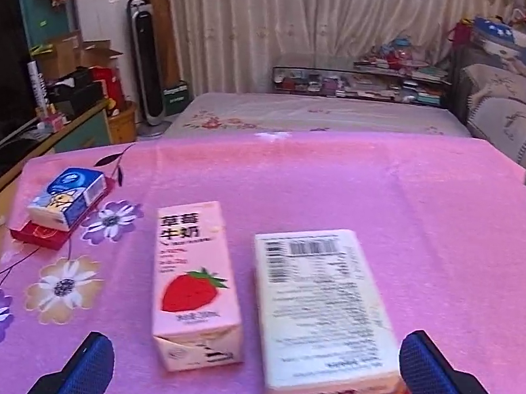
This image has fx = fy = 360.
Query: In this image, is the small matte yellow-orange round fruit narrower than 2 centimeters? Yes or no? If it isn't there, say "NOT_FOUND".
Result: NOT_FOUND
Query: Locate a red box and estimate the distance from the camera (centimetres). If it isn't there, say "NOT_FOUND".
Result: (46, 235), 29.5 centimeters
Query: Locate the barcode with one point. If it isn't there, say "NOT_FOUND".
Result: (313, 247)
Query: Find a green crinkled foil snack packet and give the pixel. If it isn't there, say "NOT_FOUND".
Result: NOT_FOUND
